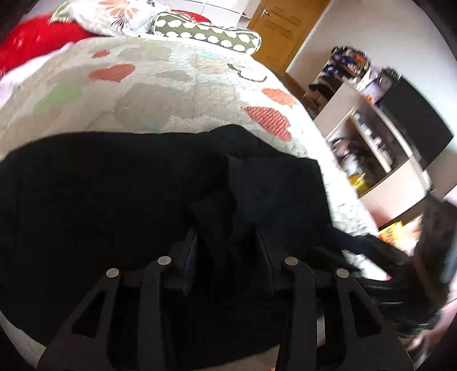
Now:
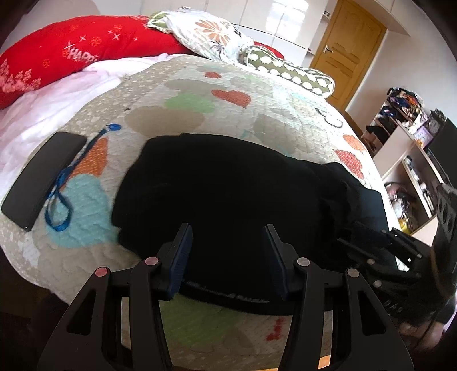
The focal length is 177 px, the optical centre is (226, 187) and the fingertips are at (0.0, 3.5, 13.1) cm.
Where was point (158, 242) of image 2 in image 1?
out of view
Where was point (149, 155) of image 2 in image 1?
out of view
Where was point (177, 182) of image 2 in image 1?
out of view
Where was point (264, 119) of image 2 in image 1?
[139, 88]
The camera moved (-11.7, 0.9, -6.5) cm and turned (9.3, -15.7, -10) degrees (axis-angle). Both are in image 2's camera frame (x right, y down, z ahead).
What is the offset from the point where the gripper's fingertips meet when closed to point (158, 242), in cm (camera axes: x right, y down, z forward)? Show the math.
In image 1: out of view, so can't triangulate
Estimated depth ≈ 12.1 cm
Right of the camera ≈ -5.1 cm
Down from the camera ≈ 4.1 cm
Offset = (right, down, depth) − fingertips = (-5.1, 4.1, 12.1) − (0.0, 3.5, 13.1) = (-5.1, 0.6, -1.0) cm
If I closed now, would that point be between the fingertips? no
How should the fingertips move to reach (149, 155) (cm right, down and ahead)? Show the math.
In image 1: out of view, so can't triangulate
Estimated depth ≈ 15.6 cm
Right of the camera ≈ -7.3 cm
Down from the camera ≈ -3.1 cm
Offset = (right, down, depth) − fingertips = (-7.3, -3.1, 15.6) − (0.0, 3.5, 13.1) = (-7.3, -6.6, 2.5) cm
If I closed now, would that point be between the fingertips? no
